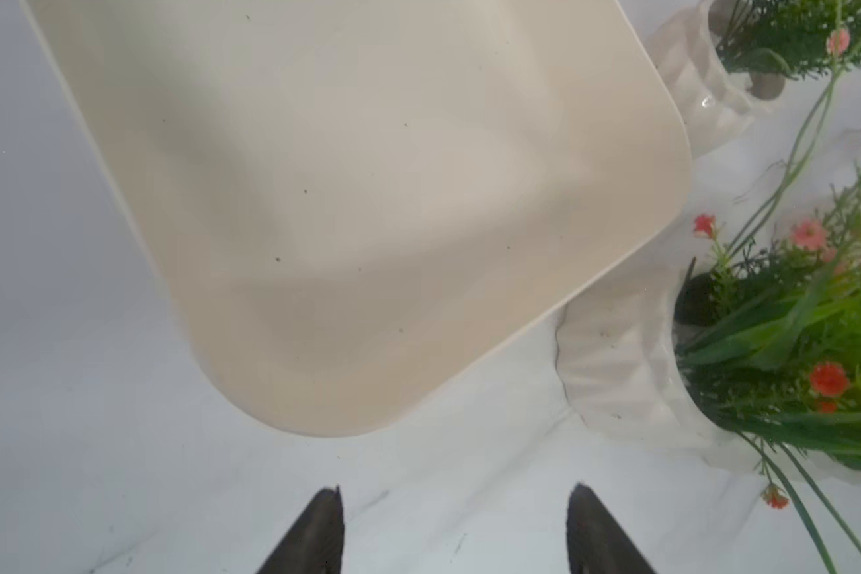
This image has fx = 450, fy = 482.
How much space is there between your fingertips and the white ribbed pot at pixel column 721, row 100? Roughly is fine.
28 cm, roughly.
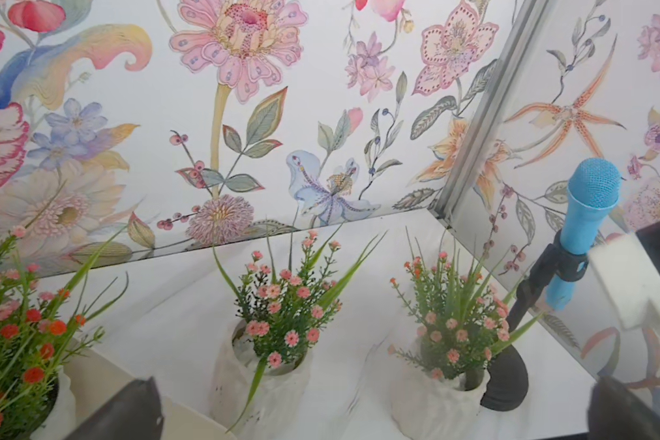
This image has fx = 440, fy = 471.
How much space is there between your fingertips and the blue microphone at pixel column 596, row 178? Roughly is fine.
40 cm, roughly.
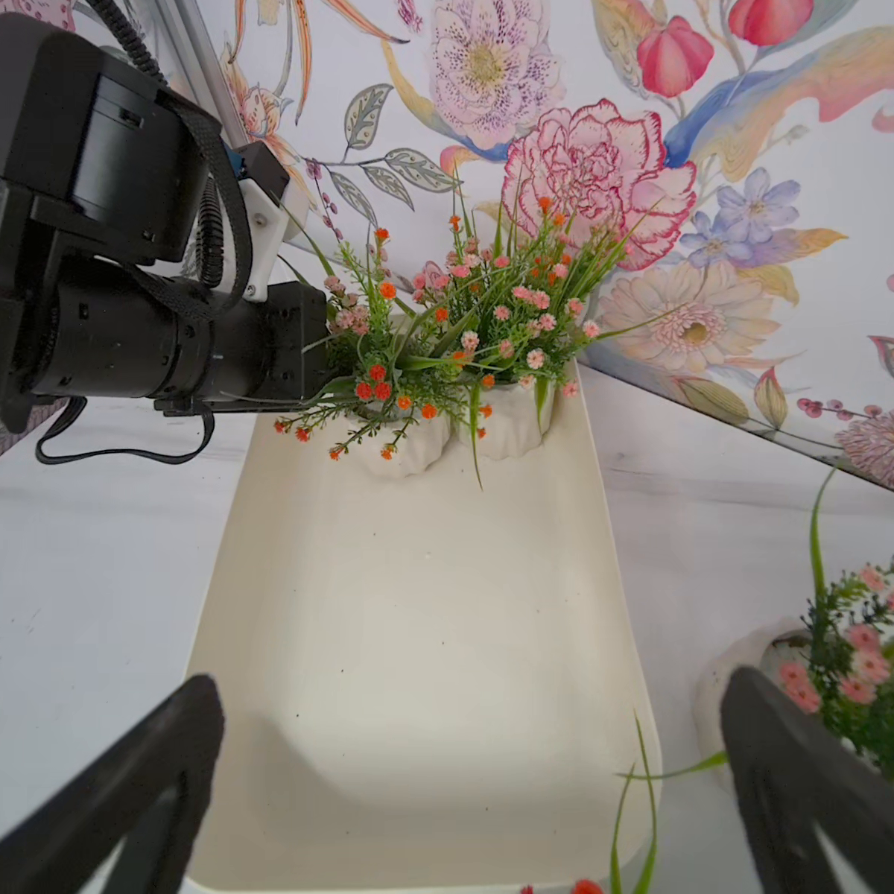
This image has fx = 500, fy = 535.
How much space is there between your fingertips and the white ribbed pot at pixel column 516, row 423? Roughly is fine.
31 cm, roughly.
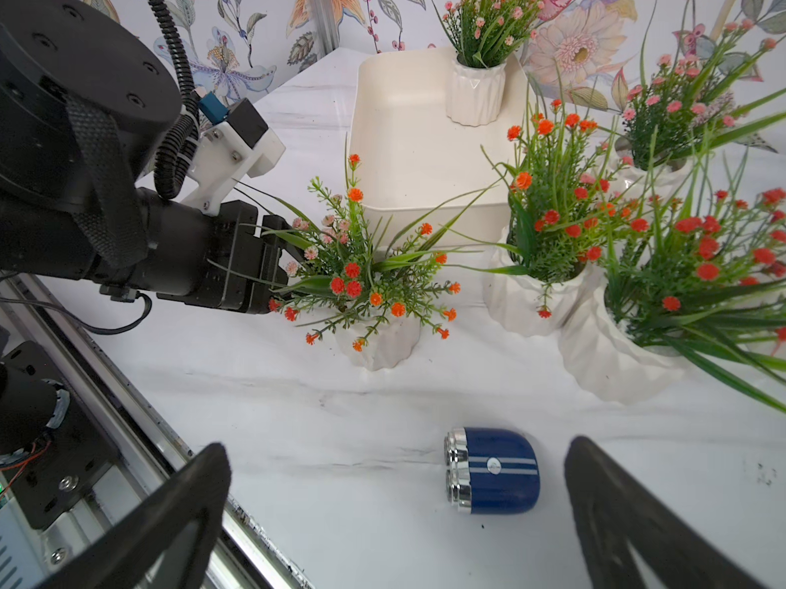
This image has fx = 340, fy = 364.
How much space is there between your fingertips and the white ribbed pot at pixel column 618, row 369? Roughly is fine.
26 cm, roughly.
